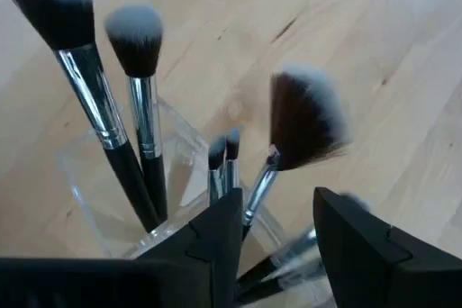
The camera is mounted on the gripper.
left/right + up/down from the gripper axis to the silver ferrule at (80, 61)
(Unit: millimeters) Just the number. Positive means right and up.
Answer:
[-71, 49]
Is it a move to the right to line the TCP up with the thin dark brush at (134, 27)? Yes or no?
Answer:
no
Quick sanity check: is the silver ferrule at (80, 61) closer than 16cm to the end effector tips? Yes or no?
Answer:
yes
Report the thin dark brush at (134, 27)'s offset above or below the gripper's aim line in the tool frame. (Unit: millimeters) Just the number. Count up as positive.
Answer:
61
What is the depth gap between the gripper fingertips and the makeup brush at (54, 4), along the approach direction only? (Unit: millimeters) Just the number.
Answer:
6
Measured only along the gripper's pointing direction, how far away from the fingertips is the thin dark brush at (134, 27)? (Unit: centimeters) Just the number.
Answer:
2.1
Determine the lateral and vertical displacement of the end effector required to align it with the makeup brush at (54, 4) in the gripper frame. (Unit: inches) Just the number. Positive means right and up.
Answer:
[-2.8, 2.6]
